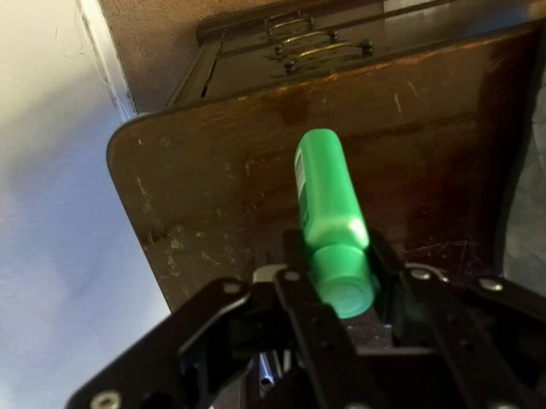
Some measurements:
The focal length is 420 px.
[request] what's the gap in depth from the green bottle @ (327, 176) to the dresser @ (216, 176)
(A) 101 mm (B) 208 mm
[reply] (A)
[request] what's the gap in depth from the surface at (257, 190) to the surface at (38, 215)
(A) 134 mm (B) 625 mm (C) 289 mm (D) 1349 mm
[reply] (C)
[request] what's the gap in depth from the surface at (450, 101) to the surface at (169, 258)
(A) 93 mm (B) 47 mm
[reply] (B)
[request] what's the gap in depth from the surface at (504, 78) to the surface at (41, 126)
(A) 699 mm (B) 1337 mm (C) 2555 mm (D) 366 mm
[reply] (D)
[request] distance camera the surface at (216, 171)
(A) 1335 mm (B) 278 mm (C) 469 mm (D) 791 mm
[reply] (B)
